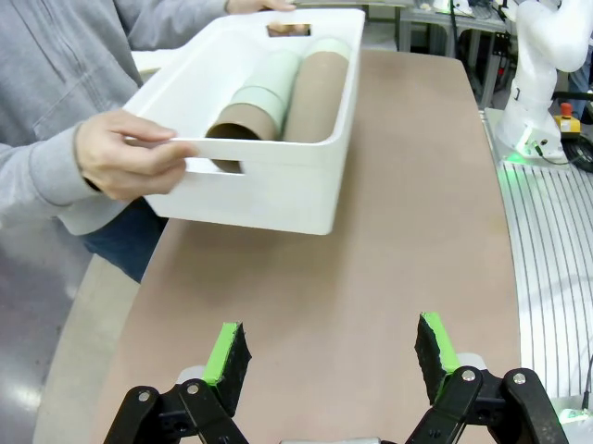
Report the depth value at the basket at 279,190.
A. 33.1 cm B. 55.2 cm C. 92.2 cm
A.
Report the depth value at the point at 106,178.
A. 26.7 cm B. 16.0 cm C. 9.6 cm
A.
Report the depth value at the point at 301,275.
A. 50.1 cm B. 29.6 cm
A.
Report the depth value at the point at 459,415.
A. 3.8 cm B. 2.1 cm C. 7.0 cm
C.
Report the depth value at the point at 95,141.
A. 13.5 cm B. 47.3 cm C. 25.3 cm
C.
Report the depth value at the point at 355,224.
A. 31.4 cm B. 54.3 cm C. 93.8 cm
B.
